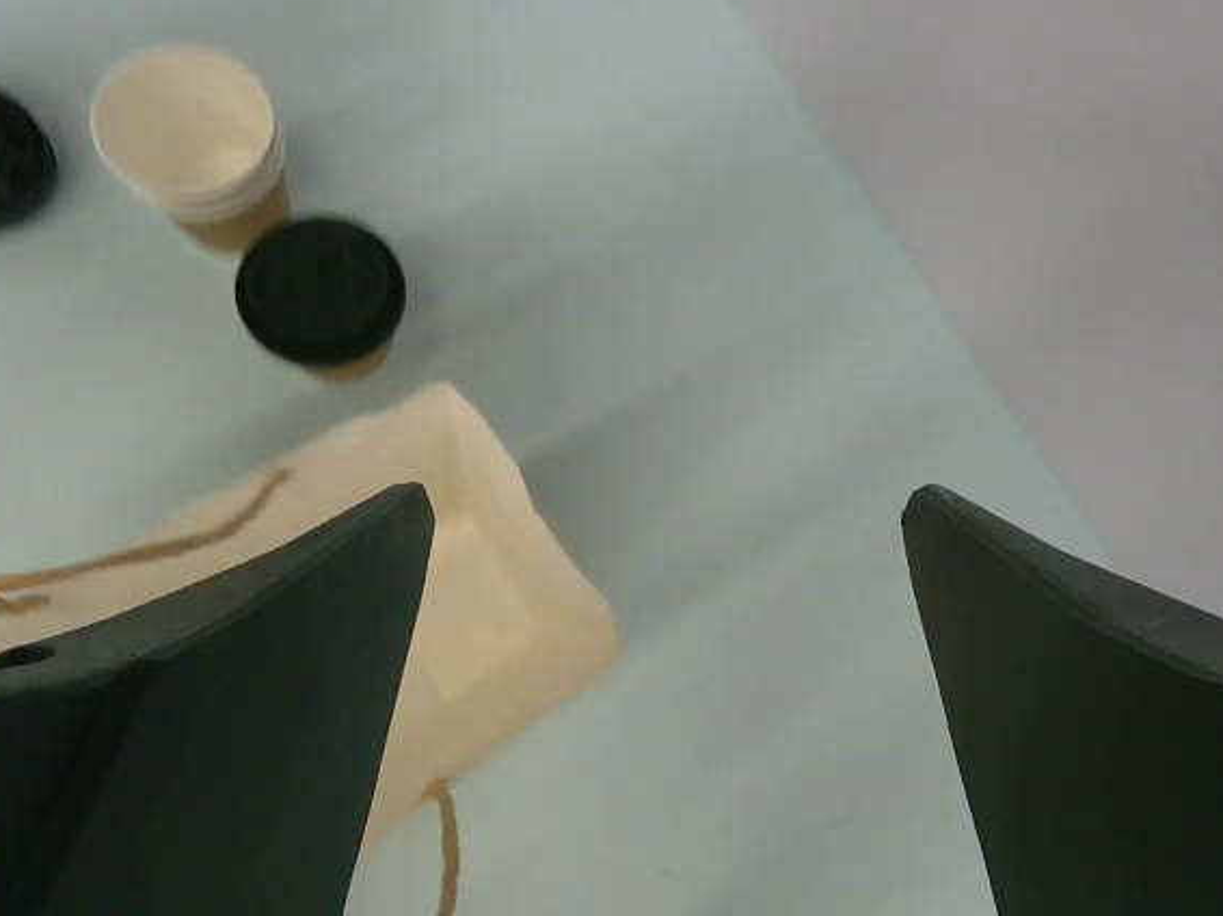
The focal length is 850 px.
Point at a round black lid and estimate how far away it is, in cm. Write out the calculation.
Pixel: (320, 284)
Edges: (236, 292), (405, 292)
Size in pixels = 405 − 236 = 169 px
Real size ≈ 8.8 cm
Depth = focal length × real size / size in pixels = 850 × 8.8 / 169 = 44.3 cm
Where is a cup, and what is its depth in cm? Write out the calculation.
Pixel: (184, 128)
Edges: (143, 198), (261, 81)
Size in pixels = √((261 − 143)² + (198 − 81)²) = 166 px
Real size ≈ 9.6 cm
Depth = focal length × real size / size in pixels = 850 × 9.6 / 166 = 49.2 cm
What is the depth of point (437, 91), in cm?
63.1
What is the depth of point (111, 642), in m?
0.08
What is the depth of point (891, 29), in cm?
56.0
